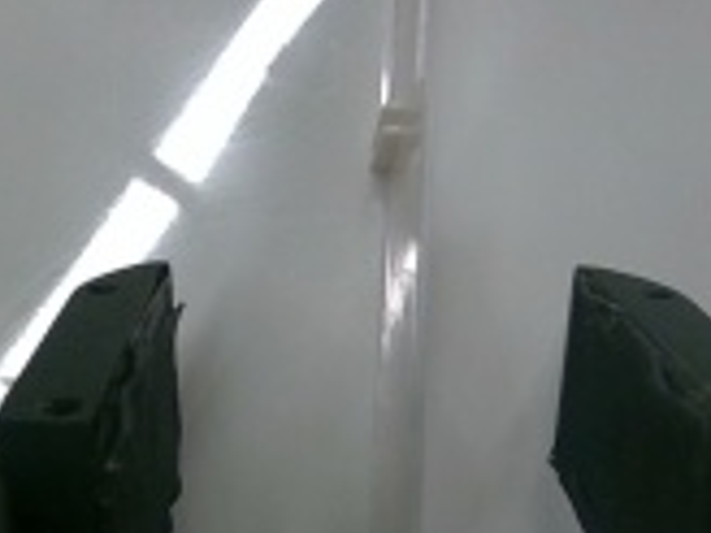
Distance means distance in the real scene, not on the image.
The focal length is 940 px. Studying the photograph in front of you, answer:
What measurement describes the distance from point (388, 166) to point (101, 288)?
0.159ft

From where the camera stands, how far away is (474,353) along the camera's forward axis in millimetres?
125

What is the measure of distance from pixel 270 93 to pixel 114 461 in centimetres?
6.8

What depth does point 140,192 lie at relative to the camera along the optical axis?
0.126 meters

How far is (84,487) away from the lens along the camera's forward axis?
0.073 metres

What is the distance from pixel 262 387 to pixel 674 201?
0.062 m

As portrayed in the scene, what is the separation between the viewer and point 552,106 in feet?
0.444

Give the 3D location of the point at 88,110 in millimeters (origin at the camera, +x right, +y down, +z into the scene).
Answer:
(-36, -21, 128)

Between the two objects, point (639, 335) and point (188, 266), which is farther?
point (188, 266)

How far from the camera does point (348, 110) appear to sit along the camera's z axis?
0.433 feet

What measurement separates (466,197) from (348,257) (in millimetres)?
18

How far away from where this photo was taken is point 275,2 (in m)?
0.135

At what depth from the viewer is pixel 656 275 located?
0.131 metres

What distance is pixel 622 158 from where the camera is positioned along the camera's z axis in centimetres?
13.4

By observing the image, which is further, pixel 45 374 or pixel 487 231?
pixel 487 231

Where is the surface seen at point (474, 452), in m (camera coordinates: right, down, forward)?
(0.015, 0.024, 0.122)

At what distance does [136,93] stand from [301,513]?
0.199 ft

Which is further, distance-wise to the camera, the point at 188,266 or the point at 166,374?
the point at 188,266

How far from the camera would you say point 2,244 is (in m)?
0.122

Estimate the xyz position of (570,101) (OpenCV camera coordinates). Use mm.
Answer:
(30, -23, 136)
